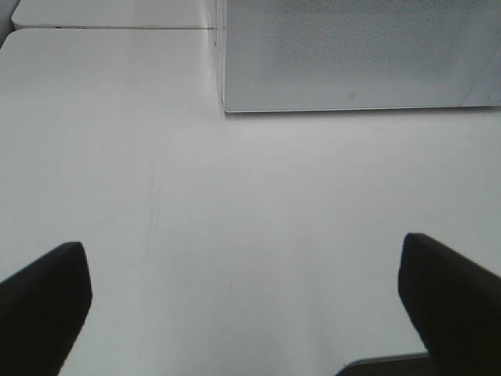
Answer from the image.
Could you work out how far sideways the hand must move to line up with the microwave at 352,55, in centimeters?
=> 14.1 cm right, more or less.
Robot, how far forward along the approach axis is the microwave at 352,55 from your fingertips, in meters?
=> 0.423 m from the fingertips.
